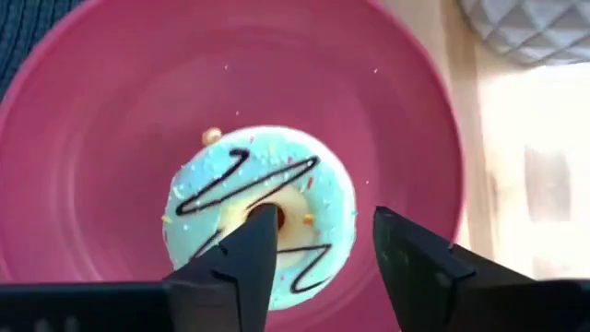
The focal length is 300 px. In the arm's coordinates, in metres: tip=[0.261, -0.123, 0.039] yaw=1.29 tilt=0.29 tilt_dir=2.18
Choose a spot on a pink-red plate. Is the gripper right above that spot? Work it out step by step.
Pink-red plate: at (101, 138)
Spot straight below the gripper: (326, 218)
Error right in the image ~ -0.089 m
Error up in the image ~ 0.027 m
Image right, in the arm's axes = (cos(yaw), sin(yaw)) = (cos(1.29), sin(1.29)) = (0.277, 0.961)
Image up, in the arm's axes = (-sin(yaw), cos(yaw)) = (-0.961, 0.277)
Move = error right * image right + error up * image up = -0.089 * (0.277, 0.961) + 0.027 * (-0.961, 0.277) = (-0.051, -0.078) m
New position = tip + move = (0.261, -0.123) + (-0.051, -0.078) = (0.210, -0.201) m
Length of the move = sqrt((-0.051)**2 + (-0.078)**2) = 0.093 m
Lined up (within 0.02 m)? 0.093 >= 0.02, so no
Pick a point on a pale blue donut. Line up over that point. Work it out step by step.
Pale blue donut: at (261, 205)
Spot straight below the gripper: (326, 218)
Error right in the image ~ -0.024 m
Error up in the image ~ 0.006 m
Image right, in the arm's axes = (cos(yaw), sin(yaw)) = (cos(1.29), sin(1.29)) = (0.277, 0.961)
Image up, in the arm's axes = (-sin(yaw), cos(yaw)) = (-0.961, 0.277)
Move = error right * image right + error up * image up = -0.024 * (0.277, 0.961) + 0.006 * (-0.961, 0.277) = (-0.012, -0.021) m
New position = tip + move = (0.261, -0.123) + (-0.012, -0.021) = (0.249, -0.144) m
Length of the move = sqrt((-0.012)**2 + (-0.021)**2) = 0.024 m
Lined up already (within 0.02 m)? 0.024 >= 0.02, so no
